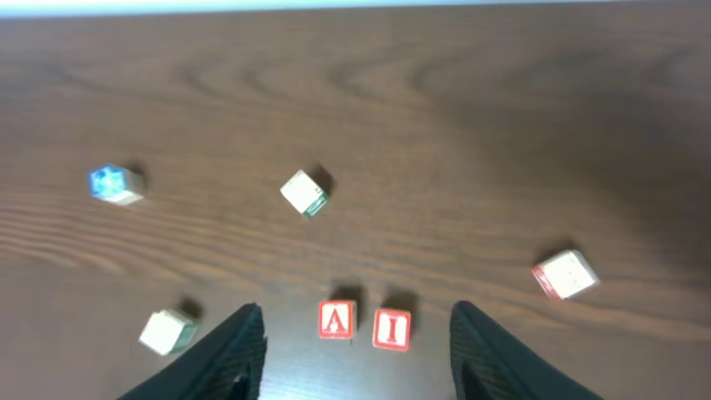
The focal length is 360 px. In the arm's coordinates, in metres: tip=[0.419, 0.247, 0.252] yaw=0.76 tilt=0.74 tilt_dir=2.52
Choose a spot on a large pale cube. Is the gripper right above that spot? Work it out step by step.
Large pale cube: pixel (171, 328)
Spot straight below the gripper: (398, 315)
Gap right in the picture ≈ -0.215 m
Gap up in the picture ≈ -0.013 m
Picture right, in the arm's axes = (cos(yaw), sin(yaw)) = (cos(0.76), sin(0.76)) = (0.725, 0.689)
Picture up, in the arm's axes = (-sin(yaw), cos(yaw)) = (-0.689, 0.725)
Move = gap right × picture right + gap up × picture up = -0.215 × (0.725, 0.689) + (-0.013) × (-0.689, 0.725) = (-0.147, -0.158) m
Target = tip + move = (0.419, 0.247) + (-0.147, -0.158) = (0.272, 0.089) m
Length of the move = √((-0.147)² + (-0.158)²) = 0.216 m
Lined up (within 0.02 m)? 0.216 ≥ 0.02, so no
